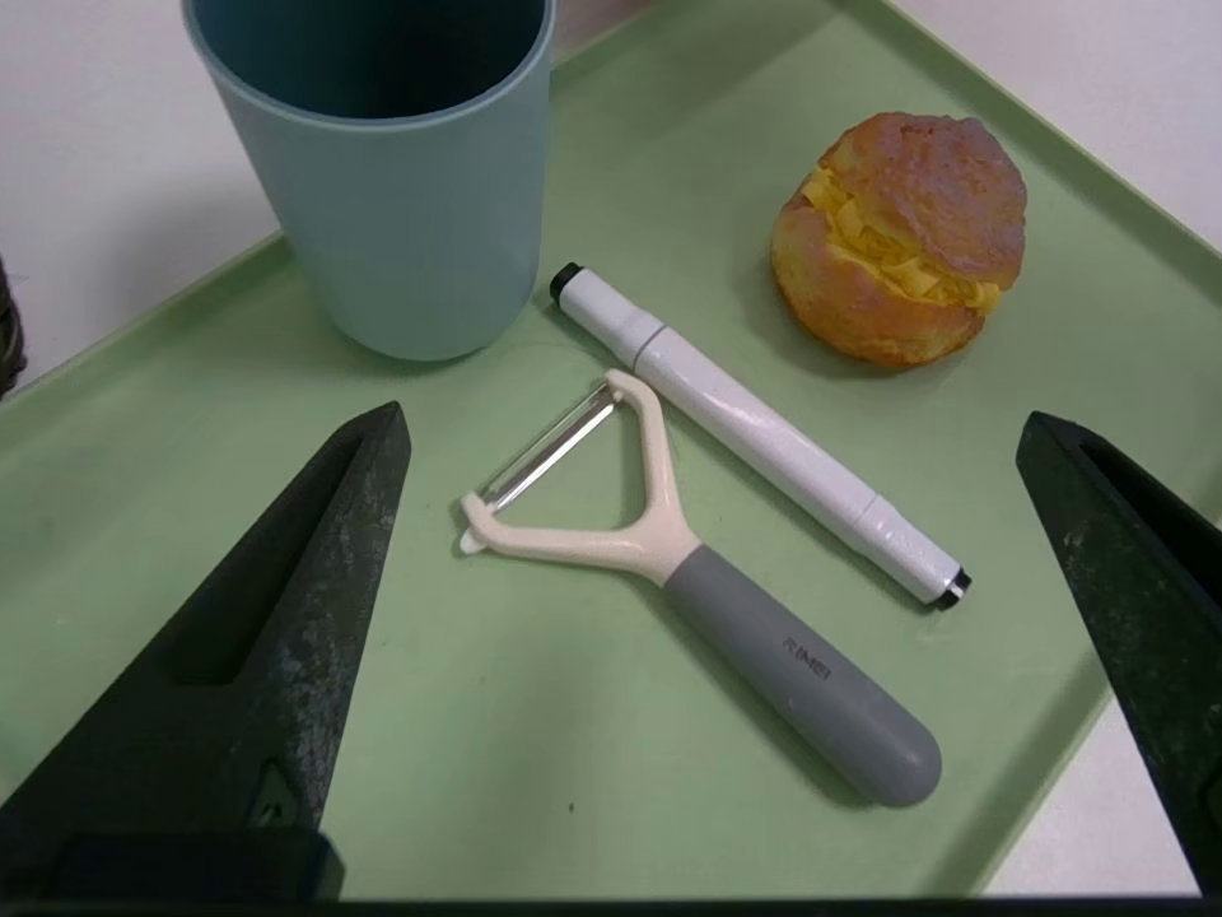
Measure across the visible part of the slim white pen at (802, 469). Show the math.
Real span ≈ 15.2 cm
Edges: (558, 274), (960, 596)
Apparent span = sqrt((960 - 558)^2 + (596 - 274)^2) = 515 px
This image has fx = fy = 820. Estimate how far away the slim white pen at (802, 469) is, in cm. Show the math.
Depth = focal length * real span / apparent span = 820 * 15.2 / 515 = 24.2 cm
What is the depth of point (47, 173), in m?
0.266
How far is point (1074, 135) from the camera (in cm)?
32.8
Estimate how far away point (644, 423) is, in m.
0.246
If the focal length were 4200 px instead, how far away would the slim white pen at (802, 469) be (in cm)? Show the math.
Depth = focal length * real span / apparent span = 4200 * 15.2 / 515 = 124.0 cm
